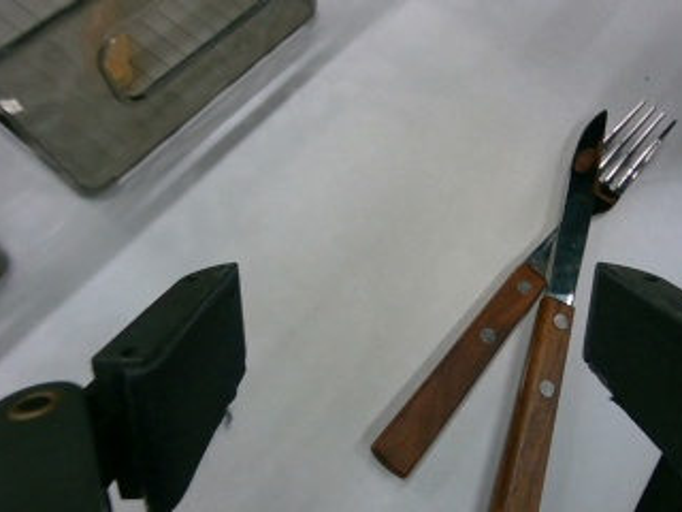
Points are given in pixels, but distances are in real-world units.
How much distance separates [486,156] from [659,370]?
161 millimetres

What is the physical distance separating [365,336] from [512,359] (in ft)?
0.200

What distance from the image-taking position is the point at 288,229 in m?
0.201

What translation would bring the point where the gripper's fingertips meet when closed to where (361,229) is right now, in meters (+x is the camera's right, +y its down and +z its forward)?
(-0.010, -0.019, 0.090)

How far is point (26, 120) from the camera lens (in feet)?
0.505

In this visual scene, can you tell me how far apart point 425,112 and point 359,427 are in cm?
14.9

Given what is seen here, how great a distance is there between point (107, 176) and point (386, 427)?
0.151m

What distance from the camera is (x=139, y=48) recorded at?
0.553 feet

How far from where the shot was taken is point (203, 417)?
0.265 feet

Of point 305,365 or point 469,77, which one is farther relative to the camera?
point 469,77

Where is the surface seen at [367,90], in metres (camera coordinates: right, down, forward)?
(0.014, -0.082, 0.229)

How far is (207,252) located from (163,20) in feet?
0.286

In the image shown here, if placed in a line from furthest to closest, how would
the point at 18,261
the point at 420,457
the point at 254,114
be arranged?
the point at 254,114, the point at 18,261, the point at 420,457

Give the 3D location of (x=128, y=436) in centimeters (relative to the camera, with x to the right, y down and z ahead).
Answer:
(-2.9, 2.5, 6.7)

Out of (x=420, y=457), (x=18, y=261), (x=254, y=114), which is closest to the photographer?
(x=420, y=457)

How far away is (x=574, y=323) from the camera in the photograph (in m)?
0.190

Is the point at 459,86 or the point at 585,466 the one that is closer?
the point at 585,466

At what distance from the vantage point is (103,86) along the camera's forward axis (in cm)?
16.7

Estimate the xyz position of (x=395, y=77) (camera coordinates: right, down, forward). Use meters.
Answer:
(0.028, -0.090, 0.233)

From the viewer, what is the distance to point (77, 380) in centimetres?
17.7

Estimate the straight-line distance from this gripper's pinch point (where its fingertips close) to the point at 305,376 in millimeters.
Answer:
84

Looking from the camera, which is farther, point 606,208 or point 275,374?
point 606,208

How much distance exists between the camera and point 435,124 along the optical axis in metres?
0.223

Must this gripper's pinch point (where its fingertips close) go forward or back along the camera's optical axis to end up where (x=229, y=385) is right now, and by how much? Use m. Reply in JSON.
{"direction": "back", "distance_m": 0.022}

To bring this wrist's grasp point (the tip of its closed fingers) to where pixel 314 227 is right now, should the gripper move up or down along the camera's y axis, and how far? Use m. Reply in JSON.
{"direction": "up", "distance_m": 0.020}

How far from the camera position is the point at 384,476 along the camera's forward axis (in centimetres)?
16.8
